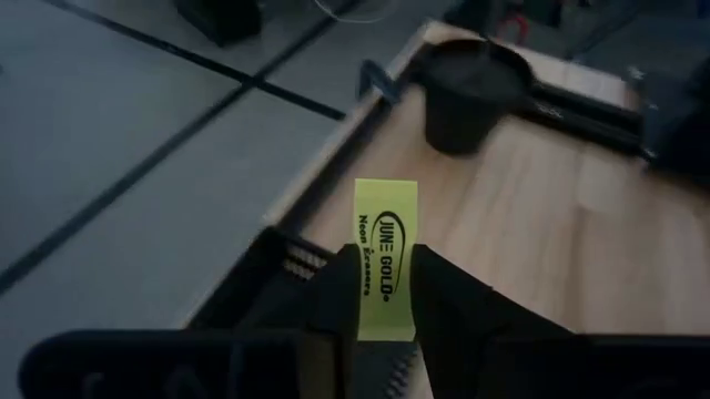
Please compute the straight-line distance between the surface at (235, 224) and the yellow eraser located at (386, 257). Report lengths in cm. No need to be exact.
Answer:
129 centimetres
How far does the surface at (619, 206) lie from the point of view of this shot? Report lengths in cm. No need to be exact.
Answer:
41 centimetres
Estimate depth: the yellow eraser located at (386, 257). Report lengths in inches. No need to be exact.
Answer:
4 inches
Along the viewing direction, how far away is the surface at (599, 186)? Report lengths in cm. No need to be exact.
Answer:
42 centimetres
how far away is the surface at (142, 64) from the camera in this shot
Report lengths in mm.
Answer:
1873 millimetres
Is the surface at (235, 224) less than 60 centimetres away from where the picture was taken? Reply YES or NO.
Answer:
NO
